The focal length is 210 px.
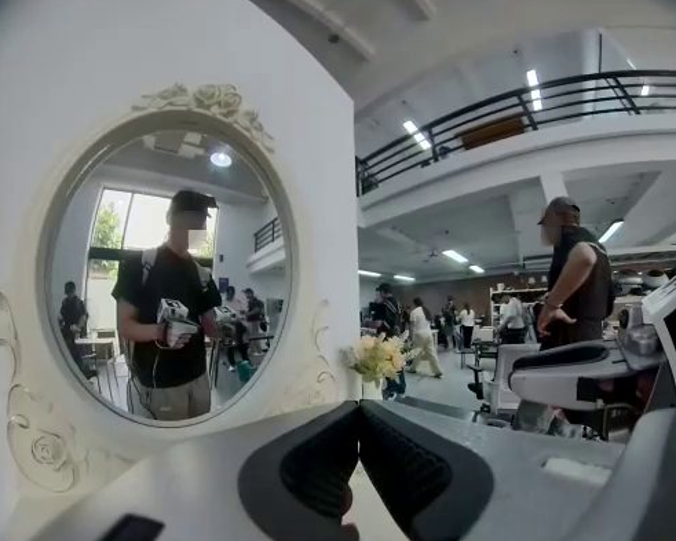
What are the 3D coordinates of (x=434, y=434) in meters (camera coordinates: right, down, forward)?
(0.034, 0.060, 0.057)

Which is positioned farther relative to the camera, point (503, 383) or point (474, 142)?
point (474, 142)

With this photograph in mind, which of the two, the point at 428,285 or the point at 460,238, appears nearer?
the point at 460,238

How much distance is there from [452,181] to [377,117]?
307.9cm

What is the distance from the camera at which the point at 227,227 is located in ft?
1.29

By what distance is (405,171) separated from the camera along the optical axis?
2.73 metres

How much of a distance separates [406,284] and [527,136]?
4084 millimetres

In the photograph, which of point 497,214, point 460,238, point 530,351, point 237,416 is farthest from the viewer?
point 460,238

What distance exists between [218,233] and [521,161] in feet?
8.43

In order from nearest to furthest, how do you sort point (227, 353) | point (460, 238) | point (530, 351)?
1. point (227, 353)
2. point (530, 351)
3. point (460, 238)

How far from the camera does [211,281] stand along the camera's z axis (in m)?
0.36

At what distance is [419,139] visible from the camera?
9.220ft

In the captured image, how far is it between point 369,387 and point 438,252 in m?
4.29

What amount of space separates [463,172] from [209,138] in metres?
2.47

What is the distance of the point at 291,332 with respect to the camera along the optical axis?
1.331 ft

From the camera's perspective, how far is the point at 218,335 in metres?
0.34

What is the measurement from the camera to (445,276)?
5.21m

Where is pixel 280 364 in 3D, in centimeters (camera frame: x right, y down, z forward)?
(-11.4, 17.7, 37.2)

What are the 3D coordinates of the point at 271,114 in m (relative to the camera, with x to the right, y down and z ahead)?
(-0.165, -0.379, 0.449)

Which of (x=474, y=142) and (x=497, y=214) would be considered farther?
(x=497, y=214)

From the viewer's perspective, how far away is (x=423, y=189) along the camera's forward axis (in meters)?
2.38

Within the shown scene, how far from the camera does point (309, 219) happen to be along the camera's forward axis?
48.2 cm

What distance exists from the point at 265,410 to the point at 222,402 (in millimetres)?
80
